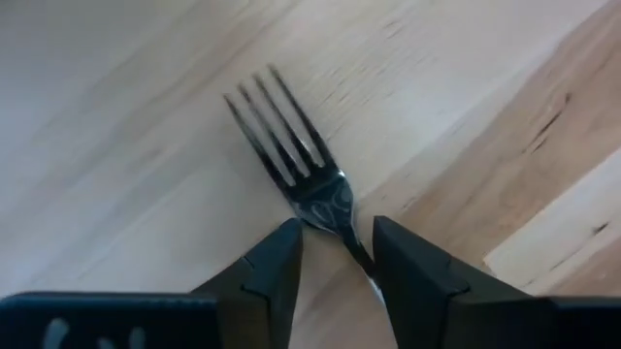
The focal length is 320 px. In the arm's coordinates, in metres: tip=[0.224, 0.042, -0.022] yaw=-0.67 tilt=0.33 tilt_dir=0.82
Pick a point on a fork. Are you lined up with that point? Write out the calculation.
Fork: at (317, 194)
Going straight down, the gripper lands at: (341, 232)
Offset right in the image ~ -0.009 m
Offset up in the image ~ 0.013 m
Image right, in the arm's axes = (cos(yaw), sin(yaw)) = (cos(-0.67), sin(-0.67)) = (0.784, -0.621)
Image up, in the arm's axes = (-sin(yaw), cos(yaw)) = (0.621, 0.784)
Move = offset right * image right + offset up * image up = -0.009 * (0.784, -0.621) + 0.013 * (0.621, 0.784) = (0.001, 0.016) m
New position = tip + move = (0.224, 0.042) + (0.001, 0.016) = (0.225, 0.058) m
Length of the move = sqrt(0.001**2 + 0.016**2) = 0.016 m
Lined up (within 0.02 m)? 0.016 < 0.02, so yes
